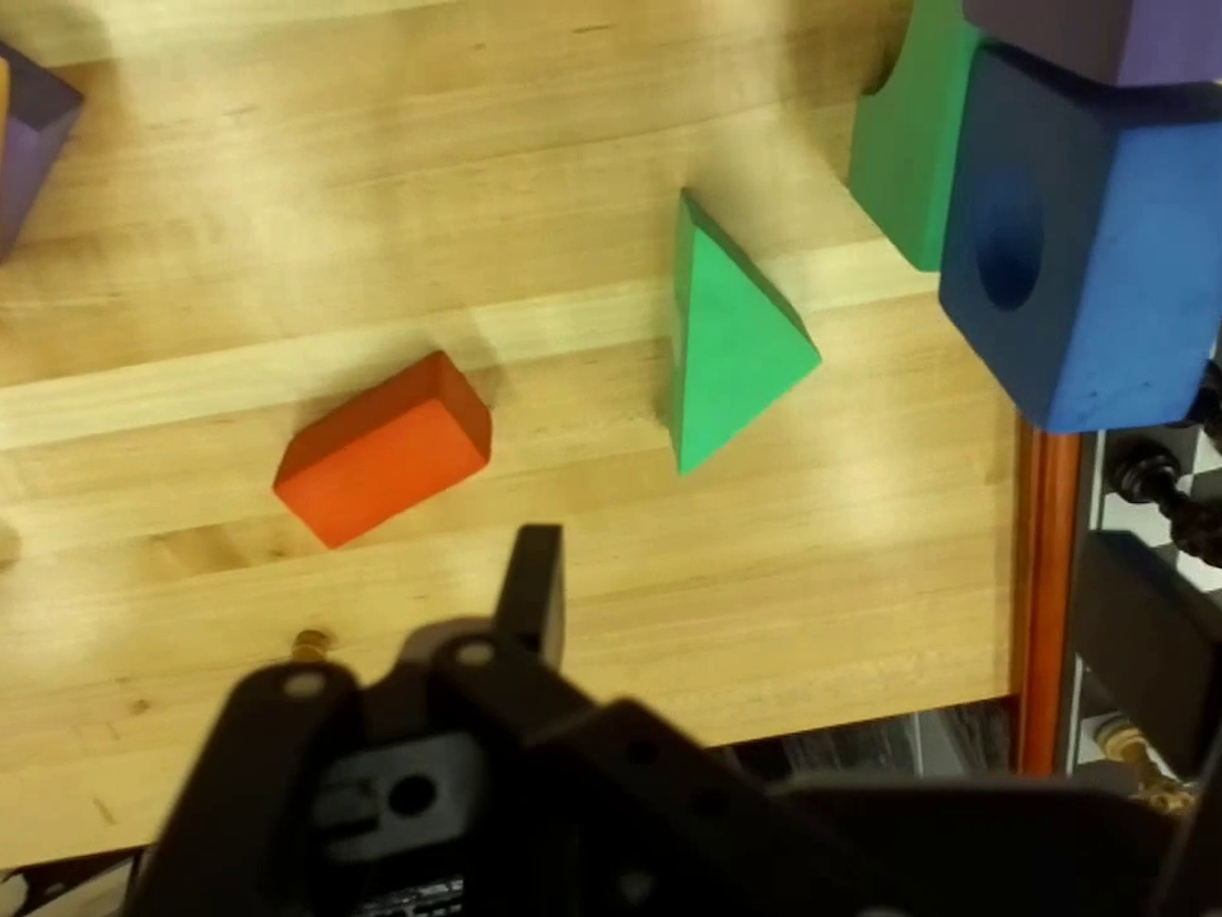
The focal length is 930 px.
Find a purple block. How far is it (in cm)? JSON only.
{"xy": [1133, 42], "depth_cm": 17.6}
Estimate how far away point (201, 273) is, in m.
0.34
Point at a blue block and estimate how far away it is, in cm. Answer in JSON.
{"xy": [1110, 176], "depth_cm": 19.2}
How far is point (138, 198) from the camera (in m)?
0.32
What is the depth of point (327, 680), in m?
0.11
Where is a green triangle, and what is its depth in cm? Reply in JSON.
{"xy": [742, 348], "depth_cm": 33.4}
